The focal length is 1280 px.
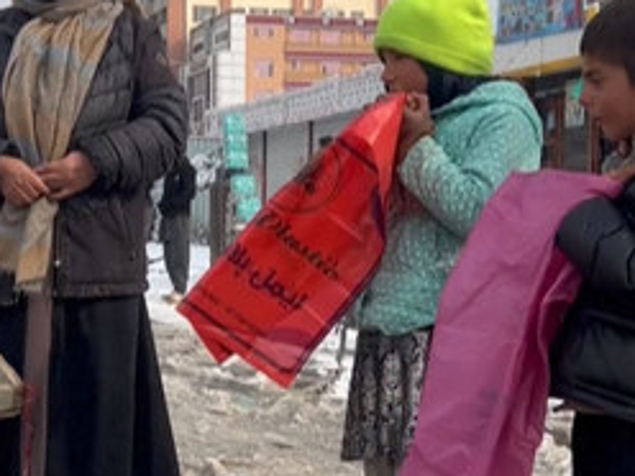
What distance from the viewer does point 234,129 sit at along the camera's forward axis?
68.7 ft

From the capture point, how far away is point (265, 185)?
29.9 metres

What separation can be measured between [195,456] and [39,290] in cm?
277

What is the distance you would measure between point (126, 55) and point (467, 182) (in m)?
1.40

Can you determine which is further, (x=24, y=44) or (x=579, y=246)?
(x=24, y=44)

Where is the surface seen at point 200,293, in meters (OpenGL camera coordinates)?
(-0.30, -0.14, -3.34)

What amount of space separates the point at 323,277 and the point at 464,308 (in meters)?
0.58

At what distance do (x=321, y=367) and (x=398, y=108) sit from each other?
703 cm

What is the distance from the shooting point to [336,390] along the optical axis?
8917 millimetres

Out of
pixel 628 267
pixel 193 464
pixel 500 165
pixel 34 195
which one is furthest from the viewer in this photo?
pixel 193 464

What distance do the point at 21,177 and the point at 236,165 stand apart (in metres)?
16.3

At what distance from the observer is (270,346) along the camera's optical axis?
3.27 m

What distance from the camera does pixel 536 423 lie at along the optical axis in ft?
8.96

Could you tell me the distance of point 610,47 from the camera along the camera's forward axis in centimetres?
274

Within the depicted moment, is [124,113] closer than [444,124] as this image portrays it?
No

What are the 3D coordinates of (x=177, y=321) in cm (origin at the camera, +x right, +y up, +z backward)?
(-158, -94, -1449)

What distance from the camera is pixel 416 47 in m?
3.22

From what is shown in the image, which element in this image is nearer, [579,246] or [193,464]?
[579,246]

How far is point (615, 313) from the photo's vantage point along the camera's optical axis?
2612 millimetres

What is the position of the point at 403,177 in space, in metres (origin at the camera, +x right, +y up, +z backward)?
(0.20, 0.14, -3.14)

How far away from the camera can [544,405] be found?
2747 mm

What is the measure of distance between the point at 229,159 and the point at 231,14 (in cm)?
5420

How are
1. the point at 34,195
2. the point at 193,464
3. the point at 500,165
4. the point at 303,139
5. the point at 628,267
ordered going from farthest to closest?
the point at 303,139, the point at 193,464, the point at 34,195, the point at 500,165, the point at 628,267
